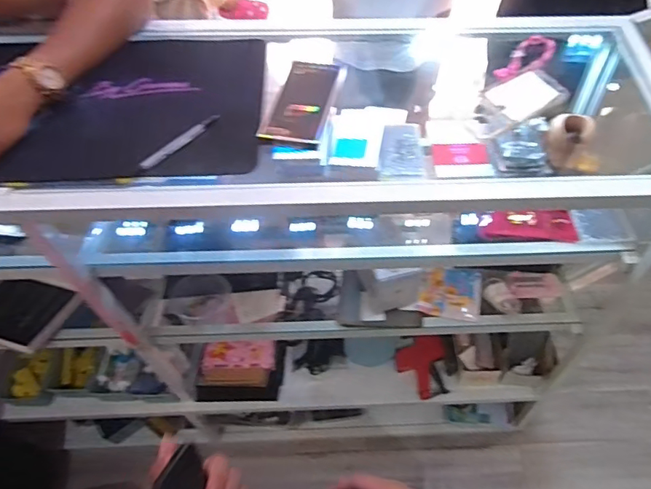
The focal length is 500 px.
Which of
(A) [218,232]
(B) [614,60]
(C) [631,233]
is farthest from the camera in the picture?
(A) [218,232]

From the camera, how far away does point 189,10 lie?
7.423ft

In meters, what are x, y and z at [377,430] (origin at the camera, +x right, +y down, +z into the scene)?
(0.164, 0.571, 1.490)

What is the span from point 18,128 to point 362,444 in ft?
3.956

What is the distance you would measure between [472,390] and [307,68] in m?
0.879

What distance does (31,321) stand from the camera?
109.4 centimetres

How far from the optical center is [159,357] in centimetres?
115.1

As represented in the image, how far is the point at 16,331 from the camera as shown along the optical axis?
108.2 centimetres

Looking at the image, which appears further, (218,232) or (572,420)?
(572,420)

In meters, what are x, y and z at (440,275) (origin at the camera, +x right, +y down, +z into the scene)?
(0.260, 0.072, 1.088)

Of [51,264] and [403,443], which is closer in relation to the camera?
[51,264]

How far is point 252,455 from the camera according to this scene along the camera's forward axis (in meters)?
1.522

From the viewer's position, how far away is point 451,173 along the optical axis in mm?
922

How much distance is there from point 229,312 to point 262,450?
65.6cm

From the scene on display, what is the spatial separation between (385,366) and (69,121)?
875mm

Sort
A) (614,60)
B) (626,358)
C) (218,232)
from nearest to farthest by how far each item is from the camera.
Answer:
(614,60), (218,232), (626,358)

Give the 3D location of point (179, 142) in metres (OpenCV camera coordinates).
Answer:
(-0.190, -0.134, 0.706)

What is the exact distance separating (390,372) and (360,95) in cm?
77.6

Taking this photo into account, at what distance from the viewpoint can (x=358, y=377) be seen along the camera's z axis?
128.2 centimetres

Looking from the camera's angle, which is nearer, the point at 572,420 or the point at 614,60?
the point at 614,60

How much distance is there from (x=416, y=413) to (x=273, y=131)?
1083 millimetres

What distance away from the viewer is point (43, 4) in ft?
2.793

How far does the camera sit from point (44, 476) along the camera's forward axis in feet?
4.921
